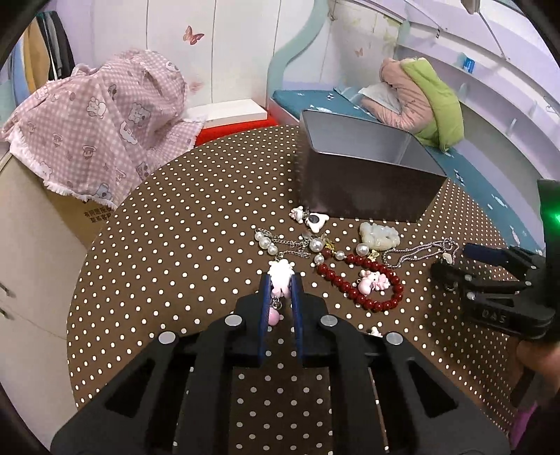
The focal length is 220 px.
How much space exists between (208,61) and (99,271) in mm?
1349

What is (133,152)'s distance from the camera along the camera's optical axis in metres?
0.547

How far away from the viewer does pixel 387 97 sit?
108.1cm

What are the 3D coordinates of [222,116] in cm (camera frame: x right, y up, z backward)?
(-31.7, 60.0, -104.7)

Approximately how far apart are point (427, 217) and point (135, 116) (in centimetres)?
86.0

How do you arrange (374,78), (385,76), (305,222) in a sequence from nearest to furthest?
1. (305,222)
2. (385,76)
3. (374,78)

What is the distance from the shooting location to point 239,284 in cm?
15.0

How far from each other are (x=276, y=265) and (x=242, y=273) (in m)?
0.039

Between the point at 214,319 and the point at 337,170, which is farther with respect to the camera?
the point at 337,170

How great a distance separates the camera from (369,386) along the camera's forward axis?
0.044 m

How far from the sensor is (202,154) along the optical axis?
0.824 feet

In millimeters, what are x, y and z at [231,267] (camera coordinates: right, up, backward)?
(-37, -32, -159)

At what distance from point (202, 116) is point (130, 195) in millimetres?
1064

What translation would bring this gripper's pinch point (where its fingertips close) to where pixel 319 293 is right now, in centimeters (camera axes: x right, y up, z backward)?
(2.9, -1.5, -2.1)

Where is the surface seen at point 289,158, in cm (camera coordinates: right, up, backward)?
(1.2, 8.3, -25.9)

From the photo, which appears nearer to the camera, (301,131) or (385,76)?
(301,131)

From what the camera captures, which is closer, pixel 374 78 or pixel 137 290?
pixel 137 290

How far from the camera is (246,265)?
0.528ft

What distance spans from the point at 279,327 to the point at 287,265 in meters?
0.044

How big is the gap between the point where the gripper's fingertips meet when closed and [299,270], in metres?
0.035

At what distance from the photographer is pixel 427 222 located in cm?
21.2

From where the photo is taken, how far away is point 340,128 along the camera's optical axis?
221 mm

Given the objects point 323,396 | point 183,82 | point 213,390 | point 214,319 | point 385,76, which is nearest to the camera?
point 213,390

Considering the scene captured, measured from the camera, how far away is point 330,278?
15.7cm

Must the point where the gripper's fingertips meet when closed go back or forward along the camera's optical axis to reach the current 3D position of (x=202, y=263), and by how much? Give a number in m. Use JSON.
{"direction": "forward", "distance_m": 0.027}

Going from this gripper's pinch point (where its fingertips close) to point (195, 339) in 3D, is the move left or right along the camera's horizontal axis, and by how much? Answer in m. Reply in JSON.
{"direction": "left", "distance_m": 0.032}

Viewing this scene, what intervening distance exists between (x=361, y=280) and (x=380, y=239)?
50 mm
